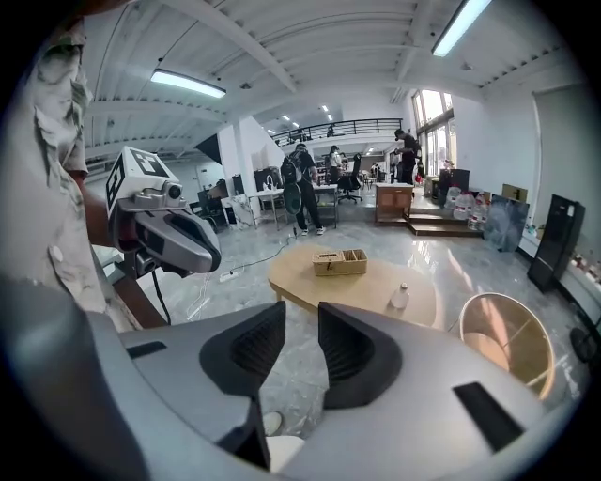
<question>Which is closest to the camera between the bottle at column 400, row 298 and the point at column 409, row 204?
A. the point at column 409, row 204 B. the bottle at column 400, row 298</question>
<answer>B</answer>
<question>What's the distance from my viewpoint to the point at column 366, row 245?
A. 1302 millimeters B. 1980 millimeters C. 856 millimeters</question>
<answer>B</answer>
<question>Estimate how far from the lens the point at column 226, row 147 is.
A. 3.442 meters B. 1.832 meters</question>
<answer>A</answer>
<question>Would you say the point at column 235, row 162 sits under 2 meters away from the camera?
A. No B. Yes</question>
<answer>A</answer>
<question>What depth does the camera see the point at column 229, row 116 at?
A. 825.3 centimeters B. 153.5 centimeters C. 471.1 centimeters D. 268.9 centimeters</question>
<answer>D</answer>
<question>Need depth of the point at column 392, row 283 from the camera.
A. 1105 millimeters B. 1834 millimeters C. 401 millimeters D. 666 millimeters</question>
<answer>D</answer>
